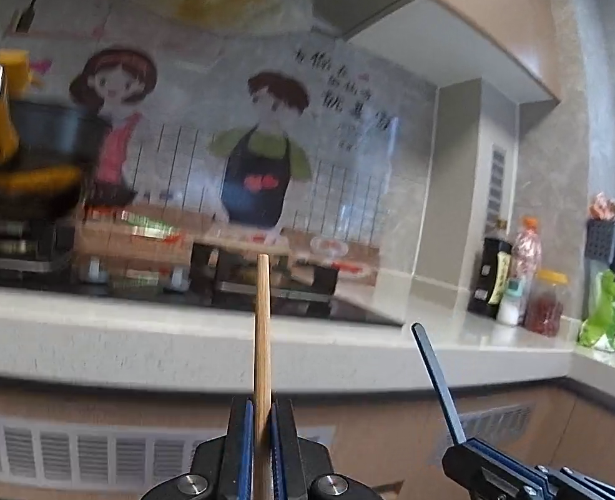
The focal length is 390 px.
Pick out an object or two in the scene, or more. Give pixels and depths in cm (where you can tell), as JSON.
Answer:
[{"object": "spoon handle", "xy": [438, 384]}, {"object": "black-and-yellow pot", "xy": [7, 165], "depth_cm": 34.6}, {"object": "kitchen counter", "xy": [70, 322], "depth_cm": 24.5}, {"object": "wooden chopstick", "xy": [260, 334]}]

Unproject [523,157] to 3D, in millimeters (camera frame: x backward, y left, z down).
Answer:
(-1040, -675, -307)

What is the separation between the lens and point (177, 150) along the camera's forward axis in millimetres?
820

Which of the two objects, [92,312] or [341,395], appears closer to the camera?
[92,312]

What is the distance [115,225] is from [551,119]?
1.229 m

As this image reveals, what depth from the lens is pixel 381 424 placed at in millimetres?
423

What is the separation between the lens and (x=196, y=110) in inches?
32.64

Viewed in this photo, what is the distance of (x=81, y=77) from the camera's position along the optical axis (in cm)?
69.8

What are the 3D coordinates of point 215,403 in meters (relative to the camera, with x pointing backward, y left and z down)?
(-0.329, 0.084, 0.142)

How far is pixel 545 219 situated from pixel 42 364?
1.162 metres

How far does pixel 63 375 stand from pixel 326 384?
238 millimetres

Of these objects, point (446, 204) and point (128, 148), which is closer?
point (128, 148)

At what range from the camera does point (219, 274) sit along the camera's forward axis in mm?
524

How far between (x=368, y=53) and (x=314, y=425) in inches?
39.90

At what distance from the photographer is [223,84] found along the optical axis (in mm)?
849

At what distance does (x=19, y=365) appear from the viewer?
0.738 ft

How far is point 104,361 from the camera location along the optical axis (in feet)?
0.847
